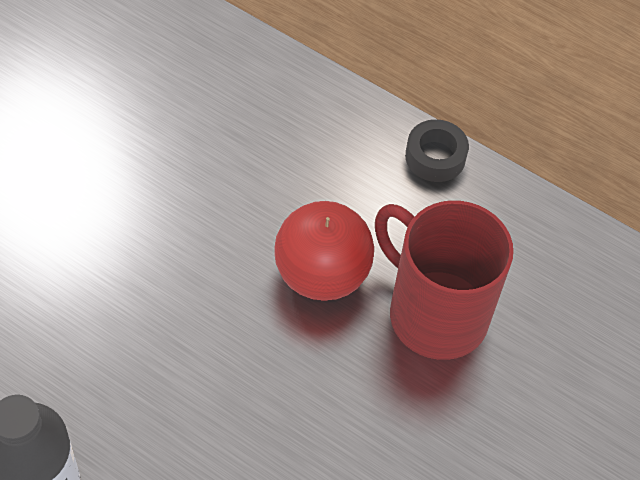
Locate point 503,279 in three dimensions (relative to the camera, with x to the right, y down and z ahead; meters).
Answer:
(0.132, 0.028, 0.911)

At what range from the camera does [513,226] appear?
105.4cm

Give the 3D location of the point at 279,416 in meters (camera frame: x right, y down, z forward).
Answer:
(-0.031, 0.133, 0.952)

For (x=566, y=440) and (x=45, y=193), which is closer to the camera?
(x=566, y=440)

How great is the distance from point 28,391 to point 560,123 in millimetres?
1469

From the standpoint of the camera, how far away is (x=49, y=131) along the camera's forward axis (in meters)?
1.081

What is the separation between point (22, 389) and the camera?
0.953 metres

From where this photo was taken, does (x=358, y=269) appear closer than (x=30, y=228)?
Yes

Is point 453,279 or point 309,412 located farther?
point 453,279

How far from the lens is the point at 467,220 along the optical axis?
953mm

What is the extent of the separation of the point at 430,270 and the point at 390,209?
88mm

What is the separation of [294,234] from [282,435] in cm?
15.1

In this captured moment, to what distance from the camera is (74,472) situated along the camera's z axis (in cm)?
87.1

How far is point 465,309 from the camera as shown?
917mm

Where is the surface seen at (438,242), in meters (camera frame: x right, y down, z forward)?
(0.092, 0.002, 0.982)

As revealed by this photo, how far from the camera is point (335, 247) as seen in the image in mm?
953

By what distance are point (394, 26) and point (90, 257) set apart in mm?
1415

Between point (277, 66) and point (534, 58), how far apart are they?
126.6 cm

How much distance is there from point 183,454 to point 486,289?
0.831 ft

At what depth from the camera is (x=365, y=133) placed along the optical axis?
1.098 m

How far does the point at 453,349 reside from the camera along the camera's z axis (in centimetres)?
97.1
